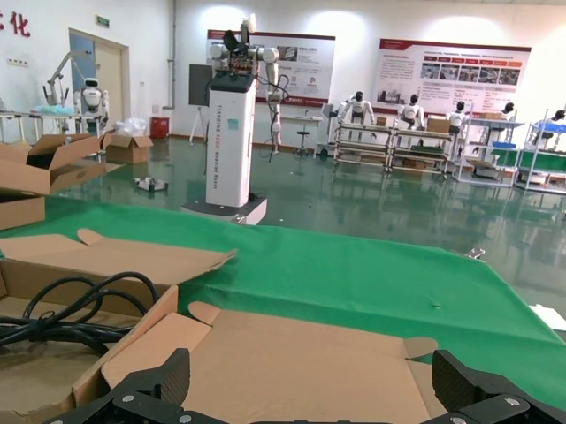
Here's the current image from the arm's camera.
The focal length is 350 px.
The distance from the camera to pixel (x=247, y=162) is 8.7 feet.
Pixel (x=478, y=96) sits deeper in the scene than pixel (x=257, y=273), by 18.6 feet.
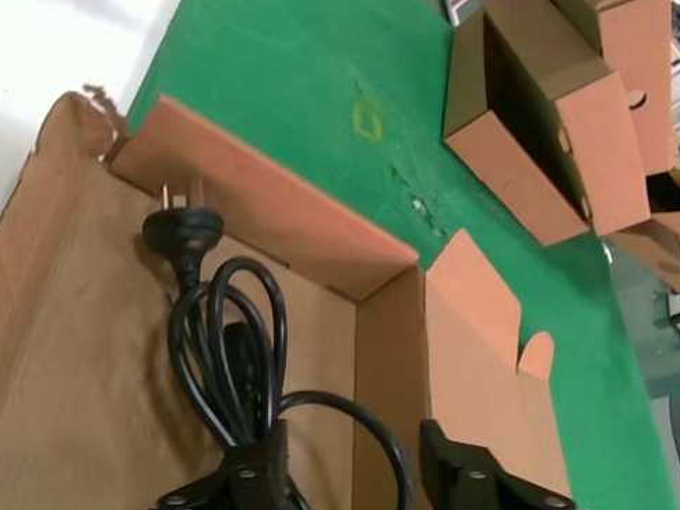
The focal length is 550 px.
The distance from the camera to pixel (x=326, y=213) is 1.0 feet.
